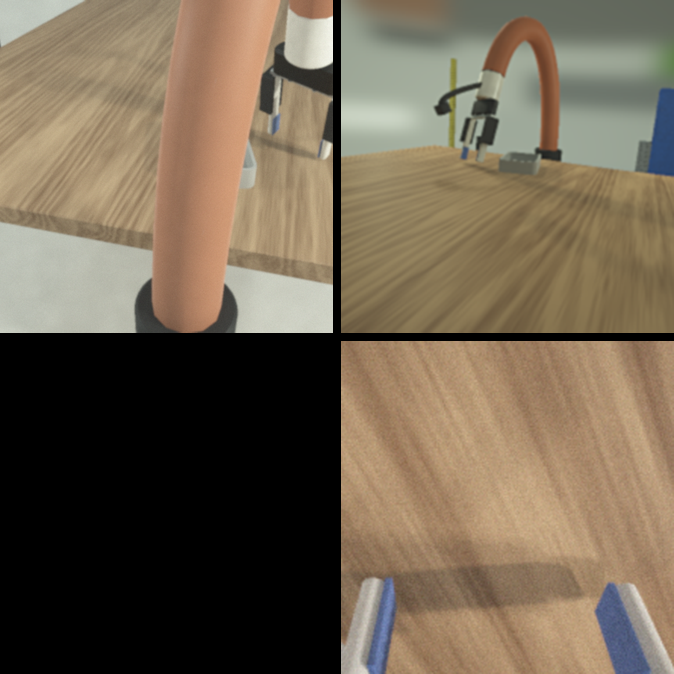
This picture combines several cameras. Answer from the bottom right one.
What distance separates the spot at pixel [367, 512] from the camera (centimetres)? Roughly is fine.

That's 12 centimetres.

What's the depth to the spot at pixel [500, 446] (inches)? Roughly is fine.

Approximately 5 inches.

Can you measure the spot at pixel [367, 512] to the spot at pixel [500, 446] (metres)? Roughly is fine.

Roughly 0.05 metres.

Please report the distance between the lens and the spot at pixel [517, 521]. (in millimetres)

Close to 127 millimetres.

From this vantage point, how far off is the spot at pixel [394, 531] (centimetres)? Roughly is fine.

I'd estimate 13 centimetres.

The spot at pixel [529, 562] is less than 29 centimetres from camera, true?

yes

